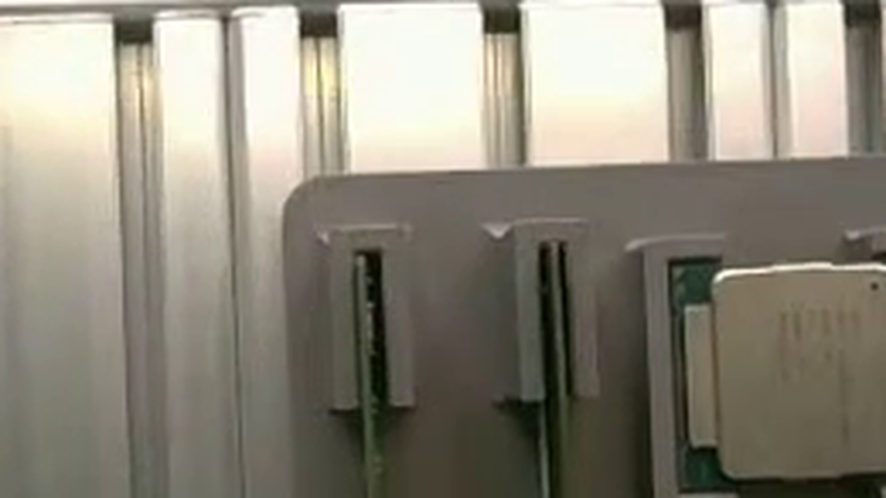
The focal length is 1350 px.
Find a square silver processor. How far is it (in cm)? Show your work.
Position in the image: (805, 332)
Endpoints: (804, 268), (812, 479)
Size in the image = √((812 − 804)² + (479 − 268)²) = 211 px
Actual size ≈ 4.3 cm
Distance from the camera = focal length × actual size ÷ size in the image = 1350 × 4.3 ÷ 211 = 27.5 cm
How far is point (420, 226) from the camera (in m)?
0.284
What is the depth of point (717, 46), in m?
0.293
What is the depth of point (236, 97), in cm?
29.0
